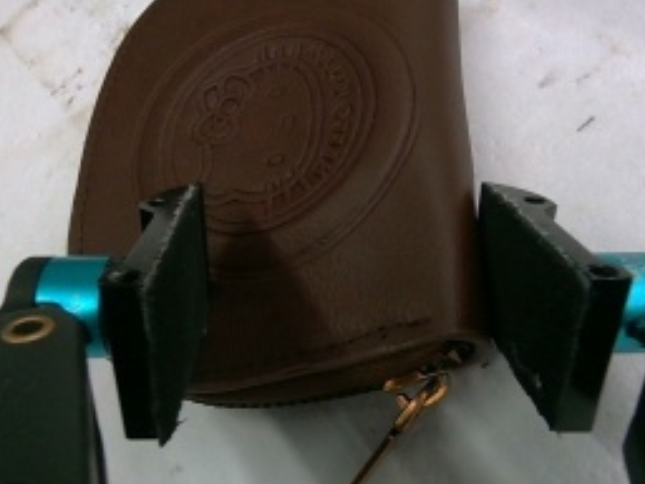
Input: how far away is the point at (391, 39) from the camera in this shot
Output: approx. 0.098 meters
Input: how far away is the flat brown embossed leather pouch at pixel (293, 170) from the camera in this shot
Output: approx. 0.094 meters
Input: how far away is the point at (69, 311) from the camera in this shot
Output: approx. 0.074 meters
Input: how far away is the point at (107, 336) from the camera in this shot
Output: approx. 0.068 meters
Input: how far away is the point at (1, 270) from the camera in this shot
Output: approx. 0.155 meters
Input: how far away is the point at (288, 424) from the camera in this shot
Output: approx. 0.108 meters
